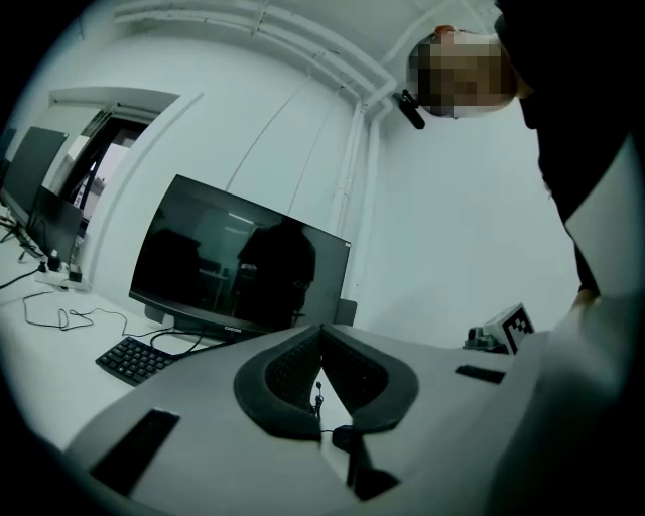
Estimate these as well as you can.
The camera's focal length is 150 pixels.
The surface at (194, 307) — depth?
0.311 m
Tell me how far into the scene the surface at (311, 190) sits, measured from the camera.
0.796 m
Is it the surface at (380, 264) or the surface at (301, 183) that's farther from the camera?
The surface at (380, 264)
